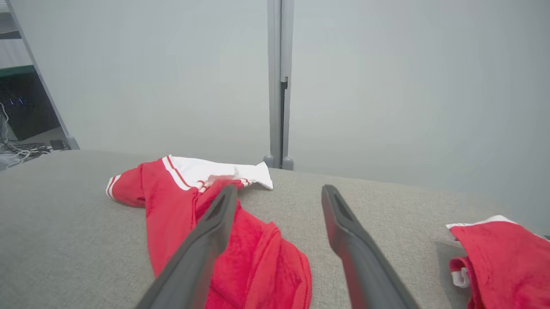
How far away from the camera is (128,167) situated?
42.7cm

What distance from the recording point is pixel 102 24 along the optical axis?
66.4 centimetres

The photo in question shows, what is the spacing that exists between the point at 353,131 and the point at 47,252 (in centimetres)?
68.1

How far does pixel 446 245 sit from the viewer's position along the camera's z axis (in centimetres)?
25.3

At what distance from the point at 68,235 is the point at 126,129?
0.739 m

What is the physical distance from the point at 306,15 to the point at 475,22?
0.384 meters

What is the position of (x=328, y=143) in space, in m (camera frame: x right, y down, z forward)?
(0.173, -0.092, 0.681)

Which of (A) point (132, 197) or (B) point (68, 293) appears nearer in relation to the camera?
(B) point (68, 293)

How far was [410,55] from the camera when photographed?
51.4 cm

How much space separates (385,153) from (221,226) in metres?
0.678

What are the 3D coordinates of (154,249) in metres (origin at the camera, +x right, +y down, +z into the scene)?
(-0.127, 0.082, 0.222)

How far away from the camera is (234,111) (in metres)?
0.706

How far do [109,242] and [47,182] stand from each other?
10.35 inches

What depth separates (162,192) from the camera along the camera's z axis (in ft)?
0.954

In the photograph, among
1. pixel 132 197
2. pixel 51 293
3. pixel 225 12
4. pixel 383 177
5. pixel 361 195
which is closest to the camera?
pixel 51 293

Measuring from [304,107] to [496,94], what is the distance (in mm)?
480

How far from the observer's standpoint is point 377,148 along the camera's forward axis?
64.8 cm

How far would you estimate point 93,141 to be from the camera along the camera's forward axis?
945mm

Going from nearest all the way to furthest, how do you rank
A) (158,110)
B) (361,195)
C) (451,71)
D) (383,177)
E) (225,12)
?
1. (361,195)
2. (451,71)
3. (225,12)
4. (383,177)
5. (158,110)

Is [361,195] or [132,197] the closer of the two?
[132,197]

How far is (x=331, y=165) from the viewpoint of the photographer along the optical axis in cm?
71.9

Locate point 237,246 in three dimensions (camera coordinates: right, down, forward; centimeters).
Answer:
(-4.0, 8.0, 22.8)

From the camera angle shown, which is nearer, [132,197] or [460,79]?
[132,197]
